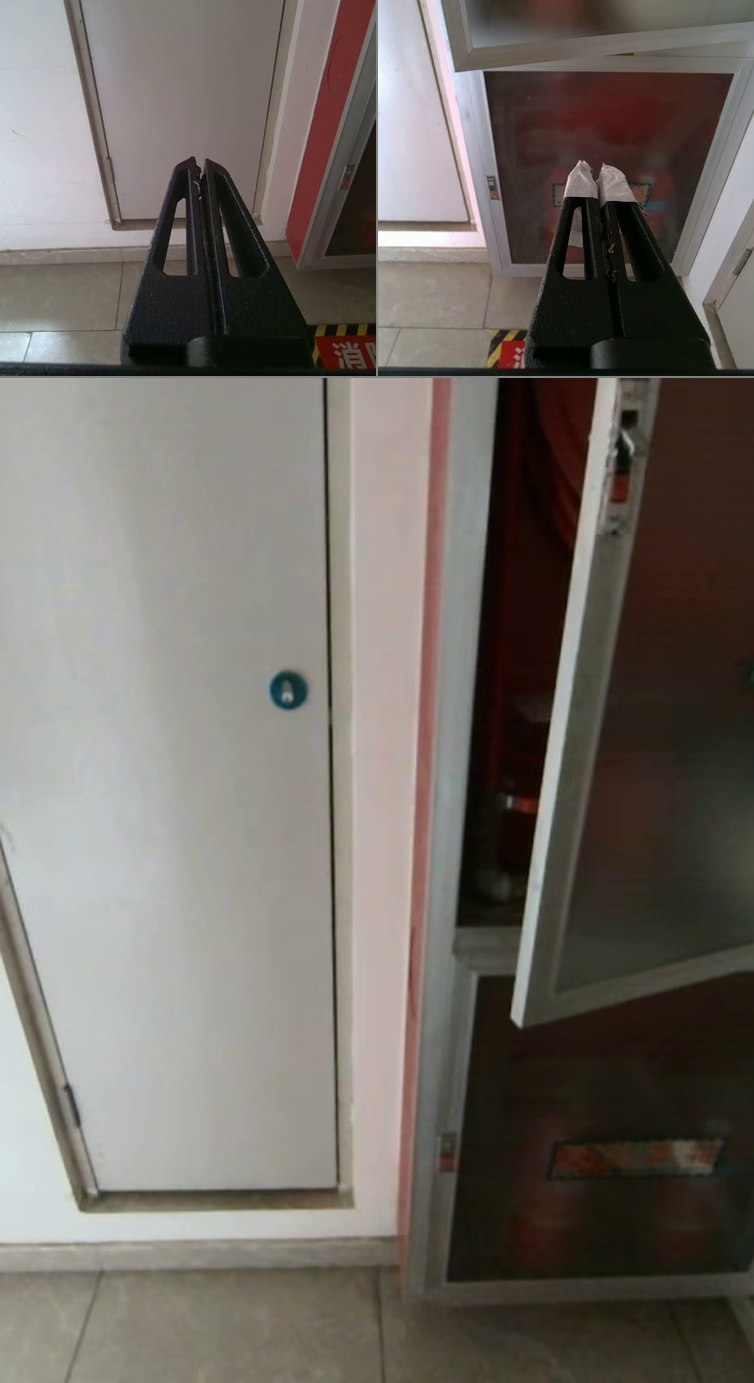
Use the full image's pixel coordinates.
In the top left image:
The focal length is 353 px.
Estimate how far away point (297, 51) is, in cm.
90.7
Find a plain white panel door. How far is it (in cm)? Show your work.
Pixel: (178, 95)
Edge pixels: (99, 103), (268, 103)
Span in the image = 268 − 99 = 169 px
Real span ≈ 50.0 cm
Distance from the camera = focal length × real span / span in the image = 353 × 50.0 / 169 = 104.4 cm
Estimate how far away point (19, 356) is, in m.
1.206
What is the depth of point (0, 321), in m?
1.309
